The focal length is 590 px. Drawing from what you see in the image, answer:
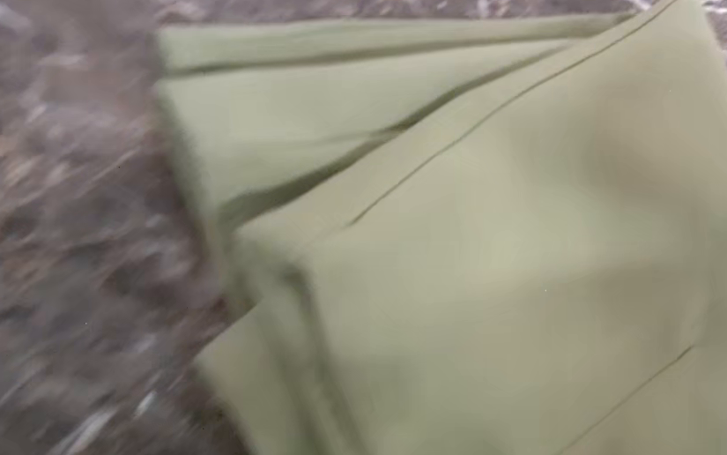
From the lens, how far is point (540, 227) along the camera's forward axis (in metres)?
0.179

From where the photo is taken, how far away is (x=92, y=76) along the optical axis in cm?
16.0

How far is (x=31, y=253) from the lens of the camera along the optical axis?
0.149 meters

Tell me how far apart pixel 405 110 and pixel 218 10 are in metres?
0.055

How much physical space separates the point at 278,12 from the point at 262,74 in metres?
0.022

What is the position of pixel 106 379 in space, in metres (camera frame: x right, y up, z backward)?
(-0.054, -0.031, -0.147)

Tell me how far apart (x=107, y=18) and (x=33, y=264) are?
5.8cm

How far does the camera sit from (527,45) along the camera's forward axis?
0.650 ft

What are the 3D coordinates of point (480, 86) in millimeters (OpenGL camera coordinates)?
(39, 42, -187)

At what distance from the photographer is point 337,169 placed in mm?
168

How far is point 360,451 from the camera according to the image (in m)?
0.149

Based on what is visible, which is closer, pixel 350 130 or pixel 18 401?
pixel 18 401

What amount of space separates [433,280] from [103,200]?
8.0 cm

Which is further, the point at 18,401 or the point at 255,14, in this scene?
the point at 255,14

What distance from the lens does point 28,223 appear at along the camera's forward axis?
150mm

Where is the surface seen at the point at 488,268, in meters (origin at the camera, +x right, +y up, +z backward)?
(0.037, -0.011, -0.170)

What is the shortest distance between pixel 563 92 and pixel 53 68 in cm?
14.0

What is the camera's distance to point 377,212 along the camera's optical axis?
164 millimetres

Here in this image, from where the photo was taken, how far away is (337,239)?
0.521 feet
